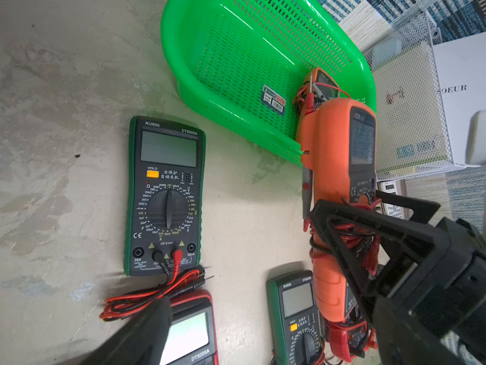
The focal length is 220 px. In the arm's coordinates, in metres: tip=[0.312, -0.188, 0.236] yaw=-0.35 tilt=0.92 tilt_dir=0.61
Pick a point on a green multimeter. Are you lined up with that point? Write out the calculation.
Green multimeter: pixel (166, 196)
Where the gripper would land if lowered vertically: (174, 270)
Gap right in the image ≈ -0.014 m
Gap up in the image ≈ 0.076 m
Image right, in the arm's axes = (cos(yaw), sin(yaw)) = (cos(-0.35), sin(-0.35)) = (0.939, -0.343)
Image up, in the arm's axes = (-sin(yaw), cos(yaw)) = (0.343, 0.939)
Move = gap right × image right + gap up × image up = -0.014 × (0.939, -0.343) + 0.076 × (0.343, 0.939) = (0.013, 0.076) m
Goal = tip + move = (0.312, -0.188) + (0.013, 0.076) = (0.325, -0.112) m
Distance to move = √(0.013² + 0.076²) = 0.077 m
Lined up (within 0.02 m)? 0.077 ≥ 0.02, so no
